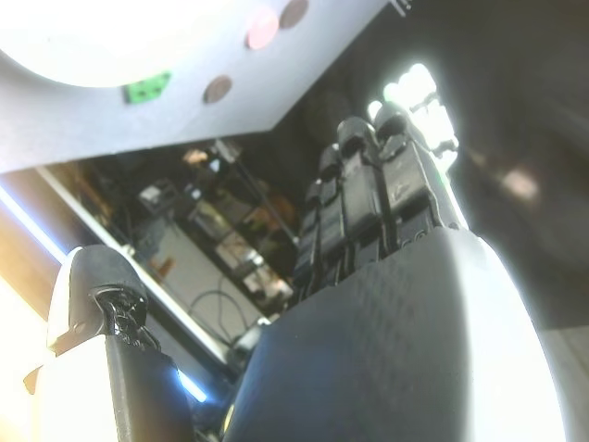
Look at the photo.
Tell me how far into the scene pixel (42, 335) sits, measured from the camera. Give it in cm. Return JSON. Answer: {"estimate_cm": 43.2}
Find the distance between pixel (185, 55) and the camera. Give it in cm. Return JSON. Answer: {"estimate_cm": 34.3}
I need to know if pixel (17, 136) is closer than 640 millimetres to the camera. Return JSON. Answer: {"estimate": true}
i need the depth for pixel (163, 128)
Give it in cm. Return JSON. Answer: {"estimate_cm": 44.0}
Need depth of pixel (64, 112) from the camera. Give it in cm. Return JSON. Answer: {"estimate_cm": 28.4}
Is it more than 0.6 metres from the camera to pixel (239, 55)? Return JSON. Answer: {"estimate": false}
